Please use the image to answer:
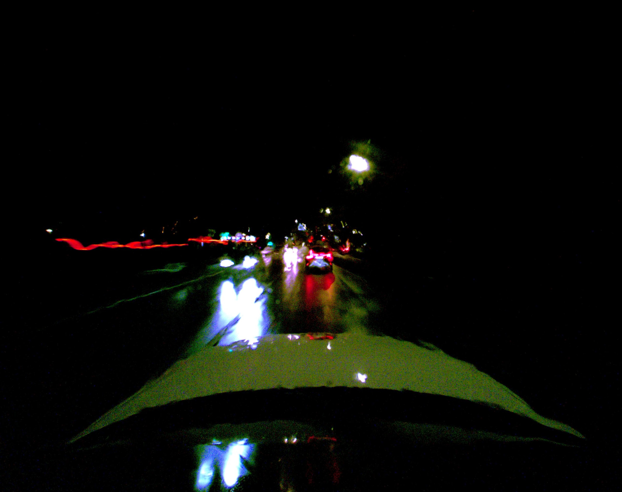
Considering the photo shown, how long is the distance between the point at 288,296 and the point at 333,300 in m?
1.43

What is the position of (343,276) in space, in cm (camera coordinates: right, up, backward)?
(140, -162, -1185)

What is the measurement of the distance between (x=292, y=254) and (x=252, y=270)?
113ft

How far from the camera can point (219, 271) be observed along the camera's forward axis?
555 inches

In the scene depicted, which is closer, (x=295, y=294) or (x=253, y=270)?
(x=295, y=294)

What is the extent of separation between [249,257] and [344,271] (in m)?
5.69

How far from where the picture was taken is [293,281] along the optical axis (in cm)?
1017

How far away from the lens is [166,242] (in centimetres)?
2041

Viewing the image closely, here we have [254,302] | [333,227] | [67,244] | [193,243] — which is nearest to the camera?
[254,302]

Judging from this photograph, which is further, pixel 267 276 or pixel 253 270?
pixel 253 270

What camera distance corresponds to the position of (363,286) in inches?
354

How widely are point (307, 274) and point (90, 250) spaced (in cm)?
1140

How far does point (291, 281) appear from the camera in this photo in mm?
10294

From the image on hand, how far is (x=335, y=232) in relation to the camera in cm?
3452

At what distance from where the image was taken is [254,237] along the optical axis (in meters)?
72.6

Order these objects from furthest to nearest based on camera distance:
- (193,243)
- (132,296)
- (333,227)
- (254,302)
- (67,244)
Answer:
(333,227) → (193,243) → (67,244) → (132,296) → (254,302)

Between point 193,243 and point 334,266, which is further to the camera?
point 193,243

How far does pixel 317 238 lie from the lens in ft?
117

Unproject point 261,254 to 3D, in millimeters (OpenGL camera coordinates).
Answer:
(-3340, -630, -14540)

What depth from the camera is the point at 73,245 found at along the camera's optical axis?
10423mm

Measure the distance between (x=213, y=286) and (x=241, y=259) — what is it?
3985 millimetres

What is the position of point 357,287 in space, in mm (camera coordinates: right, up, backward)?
(1572, -1579, -8710)

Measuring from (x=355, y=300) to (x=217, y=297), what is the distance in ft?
13.6
